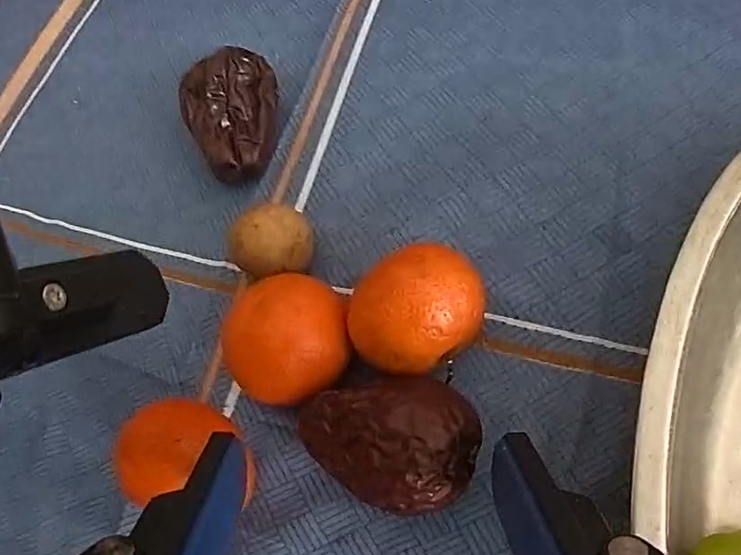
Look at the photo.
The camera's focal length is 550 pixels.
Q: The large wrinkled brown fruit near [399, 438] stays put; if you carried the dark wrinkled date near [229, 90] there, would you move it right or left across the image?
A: Right
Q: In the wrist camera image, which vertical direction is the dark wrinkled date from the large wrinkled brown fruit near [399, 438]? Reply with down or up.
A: Up
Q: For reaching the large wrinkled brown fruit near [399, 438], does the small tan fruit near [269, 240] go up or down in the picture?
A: Down
